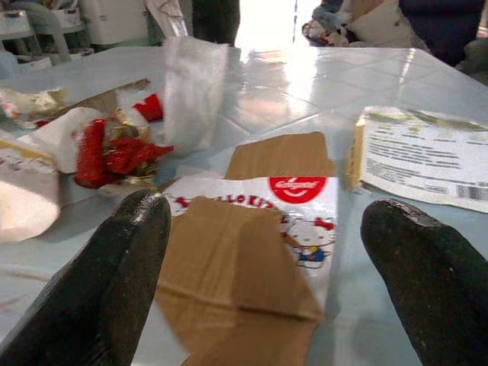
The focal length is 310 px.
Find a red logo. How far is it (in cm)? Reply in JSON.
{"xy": [292, 190], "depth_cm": 18.0}
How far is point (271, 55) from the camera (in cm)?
65.8
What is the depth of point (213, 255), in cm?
14.7
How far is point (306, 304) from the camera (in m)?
0.125
